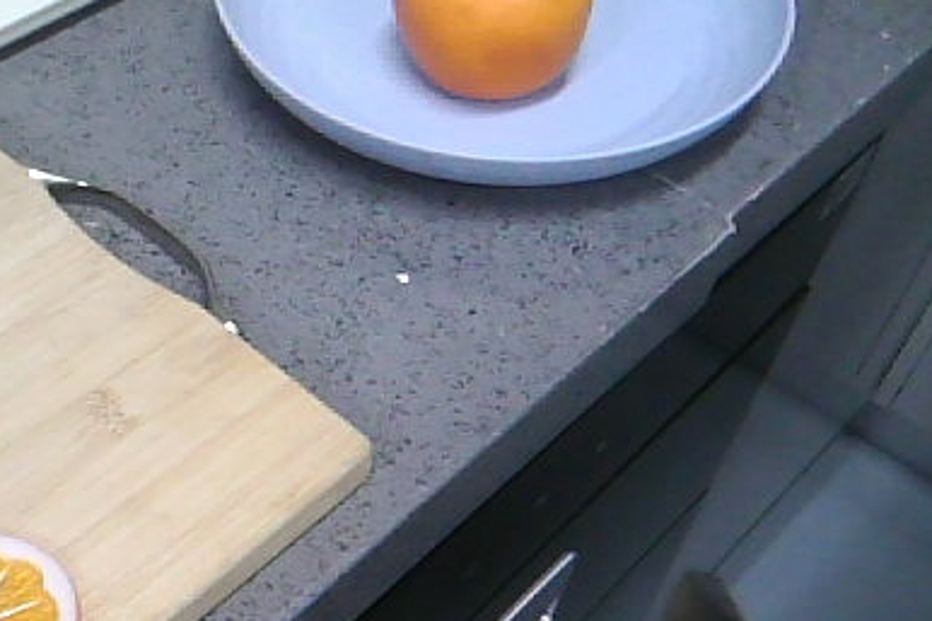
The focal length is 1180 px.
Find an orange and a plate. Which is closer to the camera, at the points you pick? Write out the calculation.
Orange: at (491, 3), depth ≈ 42.0 cm
Plate: at (679, 51), depth ≈ 48.0 cm
Comparison: 42.0 < 48.0
Closer: orange
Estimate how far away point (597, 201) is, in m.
0.433
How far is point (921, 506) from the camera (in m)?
1.421
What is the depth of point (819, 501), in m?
1.417
